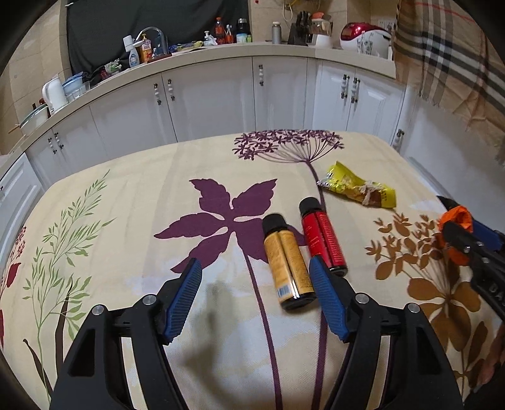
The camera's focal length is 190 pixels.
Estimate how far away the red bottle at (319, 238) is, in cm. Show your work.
True size ≈ 2.2 cm
Opposite edges: (306, 243), (335, 233)
Size in the image = √((335 − 306)² + (243 − 233)²) = 31 px
Distance from the camera = focal length × true size ÷ size in the image = 190 × 2.2 ÷ 31 = 13.5 cm
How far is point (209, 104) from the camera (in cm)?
83.3
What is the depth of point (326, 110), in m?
0.854
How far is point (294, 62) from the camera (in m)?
0.748
